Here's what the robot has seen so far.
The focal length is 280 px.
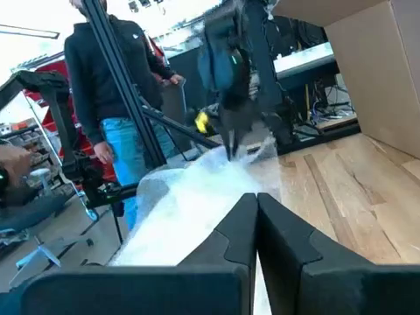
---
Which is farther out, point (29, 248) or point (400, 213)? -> point (29, 248)
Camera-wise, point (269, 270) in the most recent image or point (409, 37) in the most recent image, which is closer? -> point (269, 270) in the most recent image
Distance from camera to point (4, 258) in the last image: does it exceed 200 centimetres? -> yes
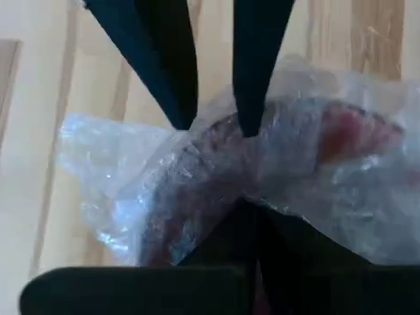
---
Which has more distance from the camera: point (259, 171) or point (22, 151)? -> point (22, 151)
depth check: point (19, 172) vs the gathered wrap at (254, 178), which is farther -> point (19, 172)
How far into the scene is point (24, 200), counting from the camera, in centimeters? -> 17.1
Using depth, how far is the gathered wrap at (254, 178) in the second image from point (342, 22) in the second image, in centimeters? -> 11.0
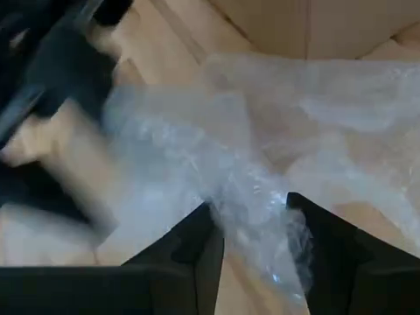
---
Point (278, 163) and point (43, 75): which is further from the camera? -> point (278, 163)
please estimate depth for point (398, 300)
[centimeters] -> 4.4
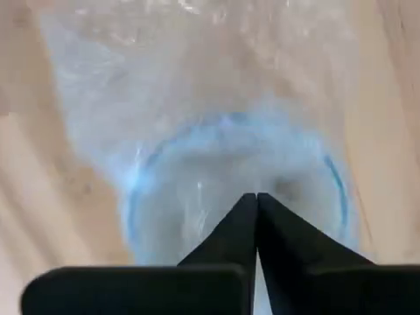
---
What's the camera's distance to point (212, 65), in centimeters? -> 19.5
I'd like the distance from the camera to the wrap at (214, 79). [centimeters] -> 19.7
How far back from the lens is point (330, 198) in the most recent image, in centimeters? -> 21.3
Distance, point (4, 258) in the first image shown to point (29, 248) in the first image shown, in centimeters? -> 29.6
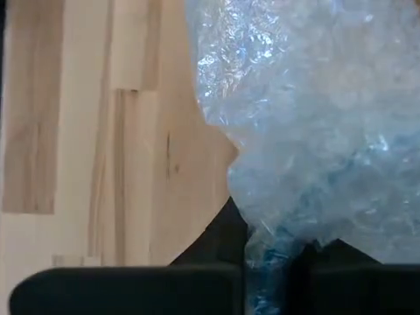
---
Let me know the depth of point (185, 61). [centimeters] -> 26.7
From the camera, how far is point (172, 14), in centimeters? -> 26.7
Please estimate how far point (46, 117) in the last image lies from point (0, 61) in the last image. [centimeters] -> 6.5
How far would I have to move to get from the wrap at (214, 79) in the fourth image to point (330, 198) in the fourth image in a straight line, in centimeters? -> 12.6
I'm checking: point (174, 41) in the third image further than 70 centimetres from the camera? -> no
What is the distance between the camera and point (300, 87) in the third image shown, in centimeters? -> 30.9
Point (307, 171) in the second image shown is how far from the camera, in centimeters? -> 10.5
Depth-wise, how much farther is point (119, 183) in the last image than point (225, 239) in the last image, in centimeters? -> 19.9
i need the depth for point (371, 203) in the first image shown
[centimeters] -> 38.1
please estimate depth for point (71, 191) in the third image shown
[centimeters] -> 18.0
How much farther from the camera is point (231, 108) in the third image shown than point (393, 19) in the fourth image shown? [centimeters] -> 13.3
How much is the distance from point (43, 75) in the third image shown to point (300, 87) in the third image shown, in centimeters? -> 25.0
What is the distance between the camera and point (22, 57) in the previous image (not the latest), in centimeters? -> 19.7
